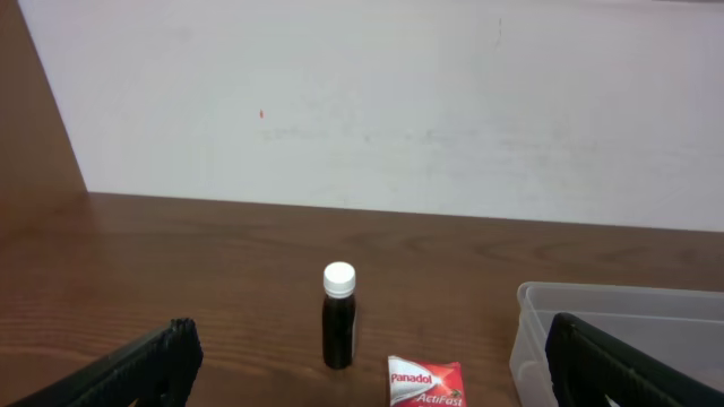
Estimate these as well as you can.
Prompt: Is it an upward or downward move in the gripper's image to point at the red packet?
Response: down

Prompt: L/R offset to the red packet from the tips? Answer in mm.
Response: right 55 mm

Prompt: From the jaws, how far left or right is the white cap? Answer in mm.
Response: left 22 mm

Prompt: From the tips of the fingers, how far forward along the approach axis is the red packet? Answer in mm.
Response: ~153 mm

Prompt: Report the distance the white cap lies ahead of the fingertips along the gripper's heading. Answer in mm.
Response: ~211 mm

